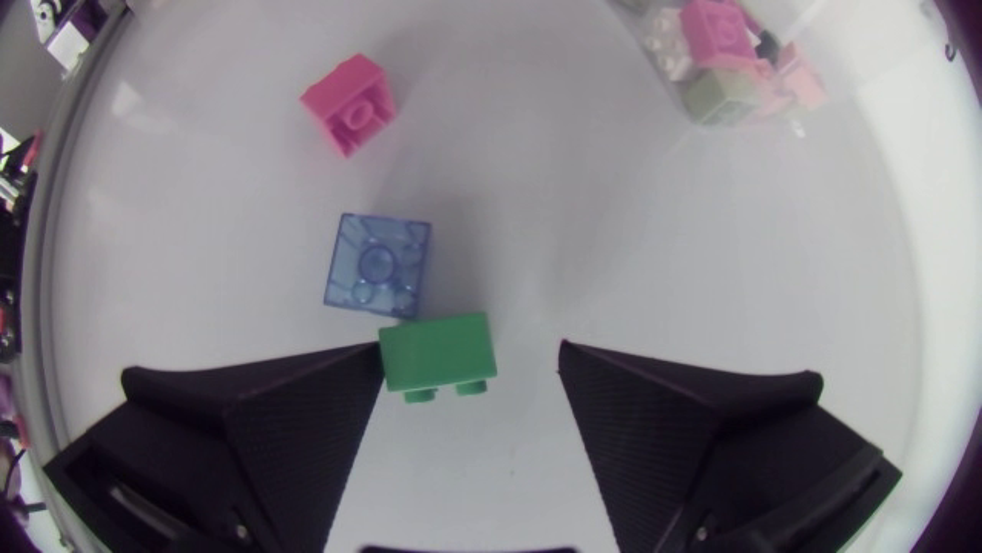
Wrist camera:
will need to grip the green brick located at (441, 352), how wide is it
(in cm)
1.9 centimeters.
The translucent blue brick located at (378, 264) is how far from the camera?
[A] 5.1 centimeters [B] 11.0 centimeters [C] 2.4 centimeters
[B] 11.0 centimeters
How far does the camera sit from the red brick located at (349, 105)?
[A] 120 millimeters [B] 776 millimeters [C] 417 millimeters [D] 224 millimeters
[A] 120 millimeters
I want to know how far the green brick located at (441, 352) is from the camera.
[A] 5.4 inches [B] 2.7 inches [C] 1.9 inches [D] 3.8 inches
[D] 3.8 inches
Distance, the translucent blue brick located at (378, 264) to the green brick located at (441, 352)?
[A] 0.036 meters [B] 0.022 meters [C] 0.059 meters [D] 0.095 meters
[A] 0.036 meters
